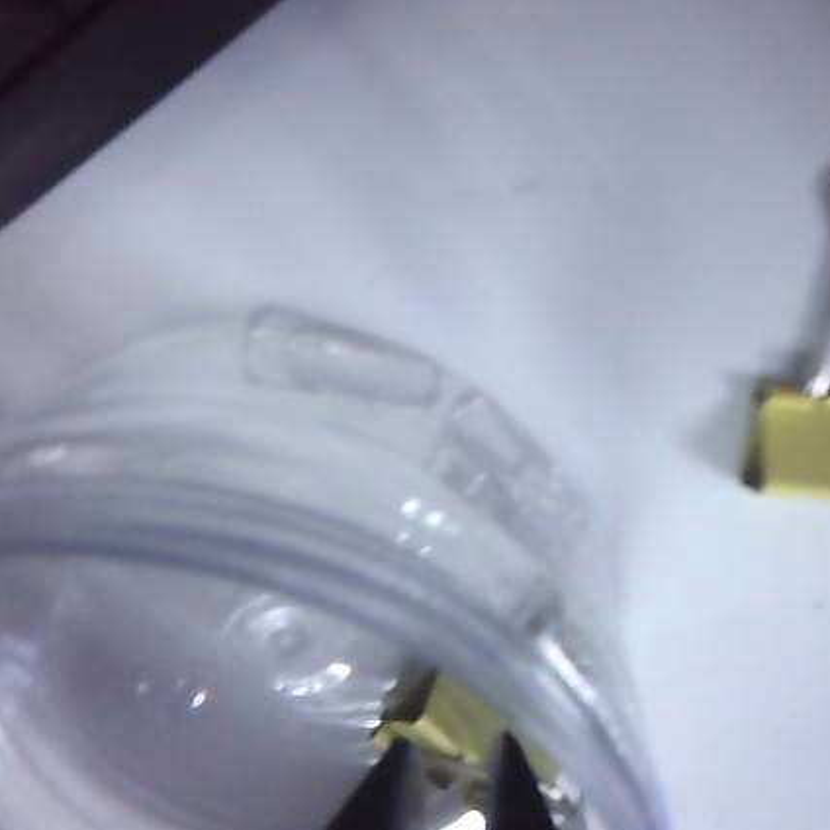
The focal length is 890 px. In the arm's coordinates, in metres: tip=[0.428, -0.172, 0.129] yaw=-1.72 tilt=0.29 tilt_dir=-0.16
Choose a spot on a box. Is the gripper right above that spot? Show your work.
Box: pixel (298, 525)
Where the gripper would land: (486, 597)
Gap right in the picture ≈ -0.027 m
Gap up in the picture ≈ 0.012 m
Picture right, in the arm's axes = (cos(yaw), sin(yaw)) = (cos(-1.72), sin(-1.72)) = (-0.149, -0.989)
Picture up, in the arm's axes = (-sin(yaw), cos(yaw)) = (0.989, -0.149)
Move = gap right × picture right + gap up × picture up = -0.027 × (-0.149, -0.989) + 0.012 × (0.989, -0.149) = (0.016, 0.025) m
New position = tip + move = (0.428, -0.172) + (0.016, 0.025) = (0.444, -0.147) m
Length of the move = √(0.016² + 0.025²) = 0.030 m
Lined up (within 0.02 m)? 0.030 ≥ 0.02, so no
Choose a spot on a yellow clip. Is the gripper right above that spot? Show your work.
Yellow clip: pixel (437, 721)
Where the gripper would land: (486, 597)
Gap right in the picture ≈ -0.007 m
Gap up in the picture ≈ -0.019 m
Picture right, in the arm's axes = (cos(yaw), sin(yaw)) = (cos(-1.72), sin(-1.72)) = (-0.149, -0.989)
Picture up, in the arm's axes = (-sin(yaw), cos(yaw)) = (0.989, -0.149)
Move = gap right × picture right + gap up × picture up = -0.007 × (-0.149, -0.989) + (-0.019) × (0.989, -0.149) = (-0.018, 0.010) m
New position = tip + move = (0.428, -0.172) + (-0.018, 0.010) = (0.410, -0.162) m
Length of the move = √((-0.018)² + 0.010²) = 0.021 m
Lined up (within 0.02 m)? 0.021 ≥ 0.02, so no
